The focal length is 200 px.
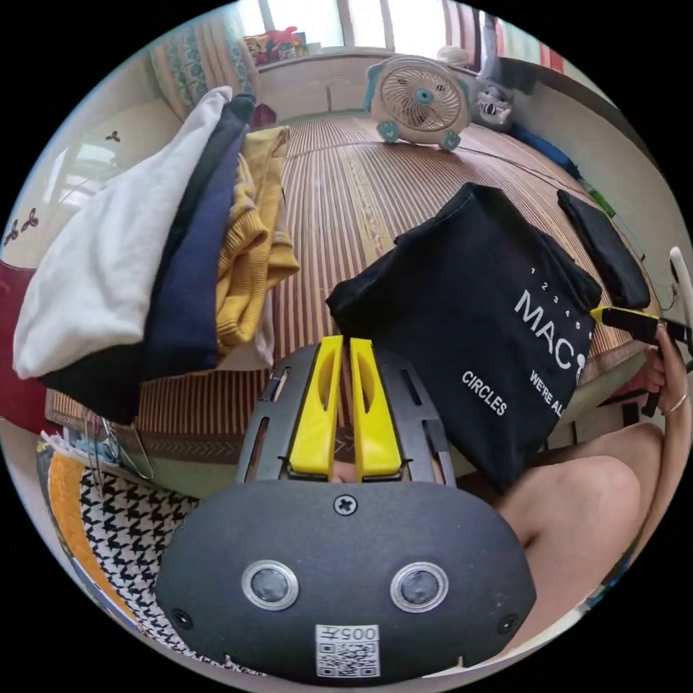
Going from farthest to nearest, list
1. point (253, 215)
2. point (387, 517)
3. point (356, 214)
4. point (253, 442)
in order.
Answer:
point (356, 214) > point (253, 215) > point (253, 442) > point (387, 517)

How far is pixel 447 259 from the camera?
0.700ft

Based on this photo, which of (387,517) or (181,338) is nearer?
(387,517)

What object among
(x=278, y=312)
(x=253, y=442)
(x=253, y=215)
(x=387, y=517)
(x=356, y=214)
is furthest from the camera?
(x=356, y=214)

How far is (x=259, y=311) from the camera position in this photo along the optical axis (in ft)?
0.449

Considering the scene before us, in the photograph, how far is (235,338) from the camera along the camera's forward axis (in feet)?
0.344

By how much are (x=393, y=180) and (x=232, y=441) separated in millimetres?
495

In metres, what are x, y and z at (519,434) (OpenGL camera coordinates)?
(0.190, -0.092, -0.168)

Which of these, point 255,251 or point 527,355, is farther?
point 527,355

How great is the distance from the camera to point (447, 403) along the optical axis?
18.4 cm

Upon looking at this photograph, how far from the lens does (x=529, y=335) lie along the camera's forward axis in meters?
0.188

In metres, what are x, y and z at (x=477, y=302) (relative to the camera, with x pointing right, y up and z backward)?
(0.148, 0.058, -0.204)

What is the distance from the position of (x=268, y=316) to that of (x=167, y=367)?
11.9 cm

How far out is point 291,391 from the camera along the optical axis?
86 millimetres

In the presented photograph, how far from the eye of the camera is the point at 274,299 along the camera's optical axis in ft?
0.758

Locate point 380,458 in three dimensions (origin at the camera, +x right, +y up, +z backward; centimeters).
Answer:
(1.1, -3.7, -6.5)

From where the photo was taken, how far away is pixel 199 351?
0.263 ft

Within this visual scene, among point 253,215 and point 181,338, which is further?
point 253,215

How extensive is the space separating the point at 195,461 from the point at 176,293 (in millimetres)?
229

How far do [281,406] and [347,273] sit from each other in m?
0.198

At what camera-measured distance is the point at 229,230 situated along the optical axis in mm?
120

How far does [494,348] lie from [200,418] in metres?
0.358

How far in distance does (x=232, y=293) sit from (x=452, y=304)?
0.695 ft
